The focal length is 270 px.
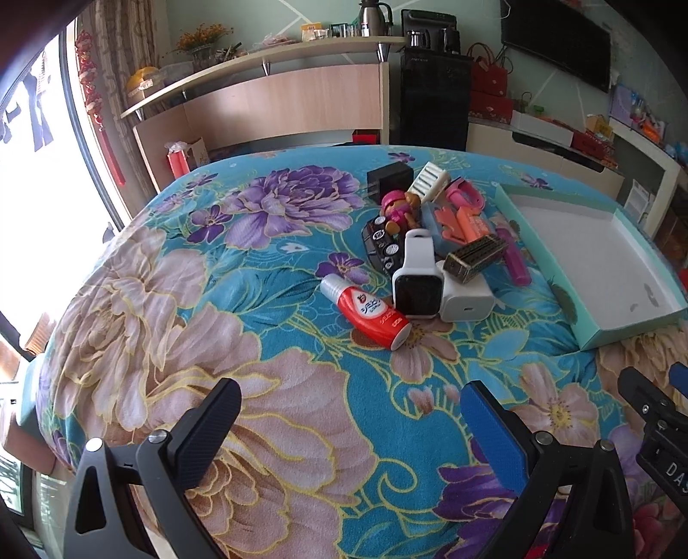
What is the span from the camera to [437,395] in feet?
0.49

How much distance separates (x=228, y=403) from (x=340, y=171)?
361mm

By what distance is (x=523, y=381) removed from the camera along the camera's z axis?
148 mm

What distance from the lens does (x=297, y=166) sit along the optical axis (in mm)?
390

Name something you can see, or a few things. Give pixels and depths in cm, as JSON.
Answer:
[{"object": "black cabinet", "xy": [432, 99], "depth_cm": 92.0}, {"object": "white charger", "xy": [467, 297], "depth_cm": 17.1}, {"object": "doll", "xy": [398, 211], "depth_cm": 22.3}, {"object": "black adapter", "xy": [389, 177], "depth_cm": 27.6}, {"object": "patterned block", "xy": [473, 258], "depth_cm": 17.6}, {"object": "pink tube", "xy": [514, 254], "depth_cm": 22.4}]

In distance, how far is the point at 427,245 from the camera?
16.7cm

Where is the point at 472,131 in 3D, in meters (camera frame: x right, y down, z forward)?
(0.625, -0.869, 1.021)

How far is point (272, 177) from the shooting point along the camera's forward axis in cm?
36.9

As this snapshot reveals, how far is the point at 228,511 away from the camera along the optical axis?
0.356 ft

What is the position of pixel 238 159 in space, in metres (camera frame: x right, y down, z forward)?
(-0.228, -0.297, 0.453)

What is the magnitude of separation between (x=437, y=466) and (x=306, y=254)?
0.20 metres

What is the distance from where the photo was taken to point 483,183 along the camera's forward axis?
33.1 cm

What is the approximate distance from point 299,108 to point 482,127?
97.5 cm

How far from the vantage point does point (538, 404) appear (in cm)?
13.6

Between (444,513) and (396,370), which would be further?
(396,370)

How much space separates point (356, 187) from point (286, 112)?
1285 mm

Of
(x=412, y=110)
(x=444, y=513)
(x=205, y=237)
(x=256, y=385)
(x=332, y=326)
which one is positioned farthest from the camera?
(x=412, y=110)

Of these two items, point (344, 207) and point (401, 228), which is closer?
point (401, 228)
